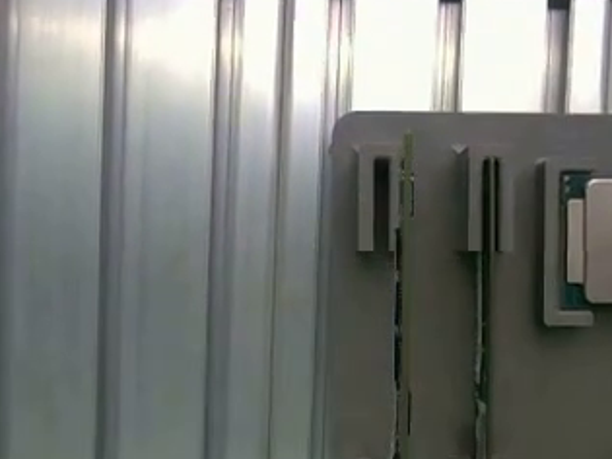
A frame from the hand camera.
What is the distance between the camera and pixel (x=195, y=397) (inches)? 11.1 in.
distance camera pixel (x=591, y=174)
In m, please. Roughly 0.260 m.
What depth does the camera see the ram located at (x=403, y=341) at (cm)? Estimated at 26.9 cm.
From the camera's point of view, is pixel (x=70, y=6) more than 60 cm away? No
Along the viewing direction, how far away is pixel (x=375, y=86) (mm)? It's about 282 mm away.
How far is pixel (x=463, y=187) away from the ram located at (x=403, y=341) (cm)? Close to 5.8 cm.
